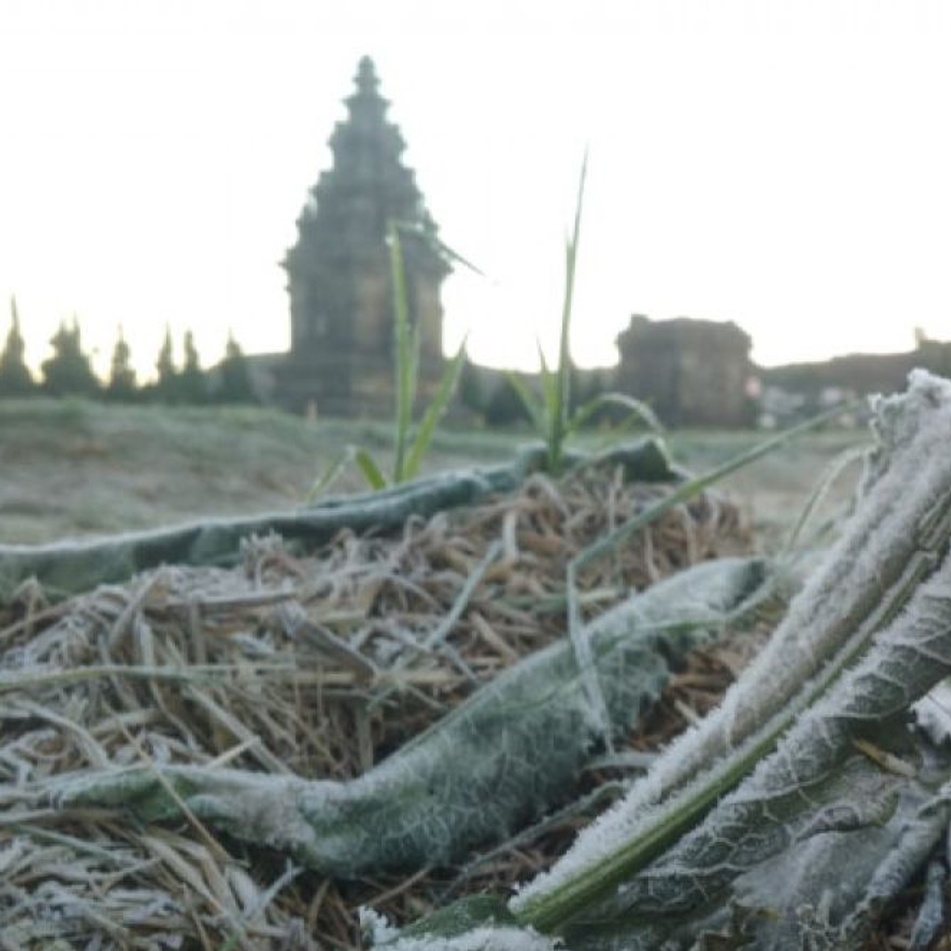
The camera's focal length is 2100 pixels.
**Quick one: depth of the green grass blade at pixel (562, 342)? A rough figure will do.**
23 inches.

